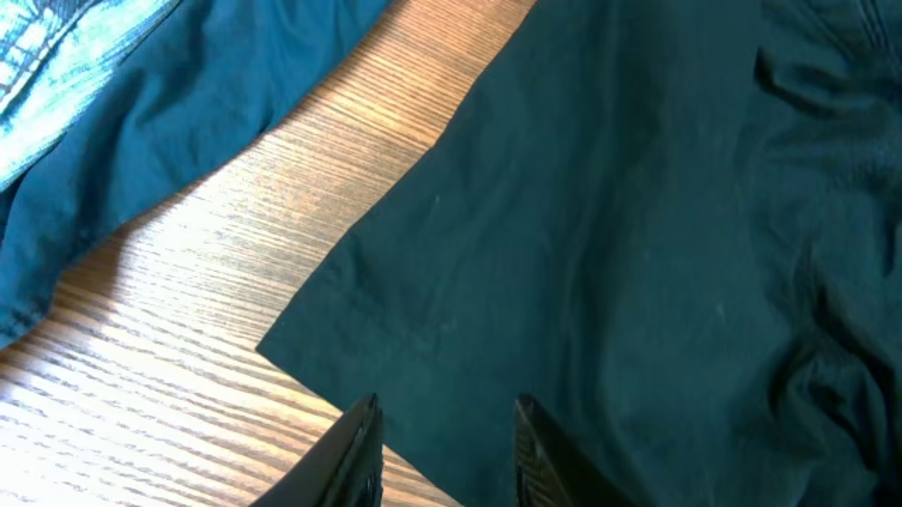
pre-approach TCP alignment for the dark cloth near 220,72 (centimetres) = 10.4 left / 5.6 up
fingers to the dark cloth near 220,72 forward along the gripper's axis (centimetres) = 15.0
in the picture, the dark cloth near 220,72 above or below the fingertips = above
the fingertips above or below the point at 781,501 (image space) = above
